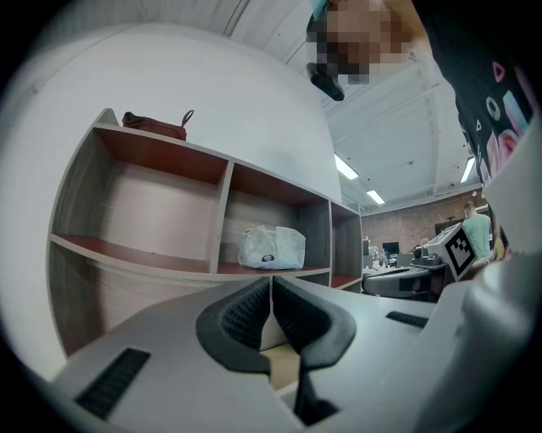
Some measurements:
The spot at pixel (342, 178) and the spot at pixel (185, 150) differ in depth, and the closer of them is the spot at pixel (185, 150).
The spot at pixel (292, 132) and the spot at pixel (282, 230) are 21.0 inches apart.
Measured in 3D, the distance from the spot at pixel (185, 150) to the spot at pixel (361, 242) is 25.9 inches.
